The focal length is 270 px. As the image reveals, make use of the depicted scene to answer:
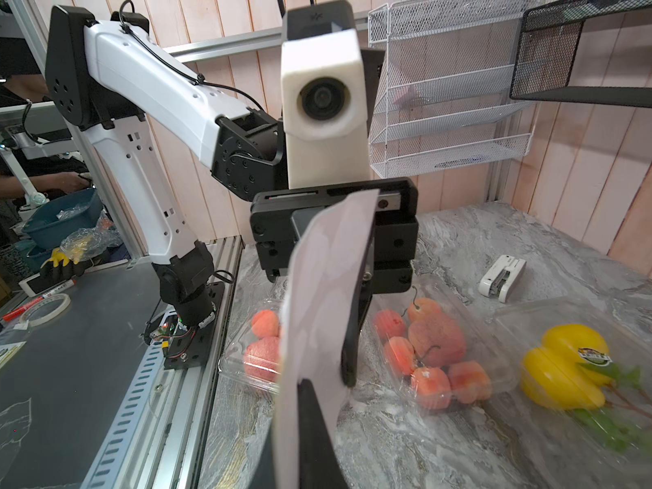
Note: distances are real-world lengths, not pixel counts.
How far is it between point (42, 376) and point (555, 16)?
1024mm

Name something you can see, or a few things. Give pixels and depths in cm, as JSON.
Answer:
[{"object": "yellow fruit box", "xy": [565, 367], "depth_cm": 31.6}]

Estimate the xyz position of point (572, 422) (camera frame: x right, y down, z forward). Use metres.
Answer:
(0.264, 0.179, 0.328)

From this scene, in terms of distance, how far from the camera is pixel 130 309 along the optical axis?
55.2cm

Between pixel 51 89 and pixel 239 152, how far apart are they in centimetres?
25.6

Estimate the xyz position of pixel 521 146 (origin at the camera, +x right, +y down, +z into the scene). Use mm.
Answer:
(429, -205, 653)

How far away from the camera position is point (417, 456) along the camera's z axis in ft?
1.016

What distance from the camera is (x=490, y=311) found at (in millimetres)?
470

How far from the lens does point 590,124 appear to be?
0.578 meters

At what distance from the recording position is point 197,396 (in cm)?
38.2

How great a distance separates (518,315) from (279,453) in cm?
46.0

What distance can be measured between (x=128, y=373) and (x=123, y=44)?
1.441 ft

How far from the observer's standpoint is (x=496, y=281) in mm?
494

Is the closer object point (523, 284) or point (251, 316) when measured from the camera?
point (251, 316)

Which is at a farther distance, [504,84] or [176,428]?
[504,84]

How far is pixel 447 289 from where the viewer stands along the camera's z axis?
0.504m

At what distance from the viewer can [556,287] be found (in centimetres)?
50.5

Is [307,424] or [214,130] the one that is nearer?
[307,424]
